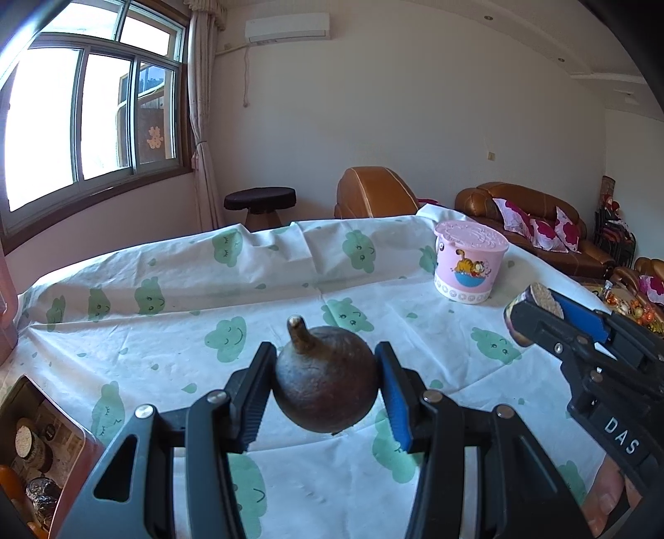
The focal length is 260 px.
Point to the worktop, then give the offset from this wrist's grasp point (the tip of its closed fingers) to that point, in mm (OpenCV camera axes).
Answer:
(291, 290), offset (-41, -26, 176)

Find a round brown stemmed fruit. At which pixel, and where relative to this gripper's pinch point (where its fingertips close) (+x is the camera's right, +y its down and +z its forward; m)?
(324, 384), offset (0.000, 0.002, -0.042)

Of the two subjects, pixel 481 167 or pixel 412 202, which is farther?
pixel 481 167

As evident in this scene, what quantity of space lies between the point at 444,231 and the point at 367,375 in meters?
0.26

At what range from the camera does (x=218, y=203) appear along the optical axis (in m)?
2.10

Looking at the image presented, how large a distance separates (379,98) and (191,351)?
2.48 metres

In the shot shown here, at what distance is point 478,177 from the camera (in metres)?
2.13

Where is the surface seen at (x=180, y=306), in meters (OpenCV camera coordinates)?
(-0.176, 0.027, 0.274)

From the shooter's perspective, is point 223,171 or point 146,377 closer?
point 146,377

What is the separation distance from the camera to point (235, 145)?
2052mm

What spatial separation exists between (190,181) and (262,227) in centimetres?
80.1

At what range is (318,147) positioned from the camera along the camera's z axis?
208.9 centimetres

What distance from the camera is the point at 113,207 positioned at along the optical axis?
3.406 feet

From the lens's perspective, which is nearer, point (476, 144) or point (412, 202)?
point (412, 202)

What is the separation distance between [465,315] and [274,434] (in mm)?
246

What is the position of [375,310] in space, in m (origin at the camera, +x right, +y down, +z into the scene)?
(0.057, 0.030, 0.281)

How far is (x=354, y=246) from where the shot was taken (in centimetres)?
34.0

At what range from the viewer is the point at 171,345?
8.68 inches

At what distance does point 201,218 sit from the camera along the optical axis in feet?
6.75
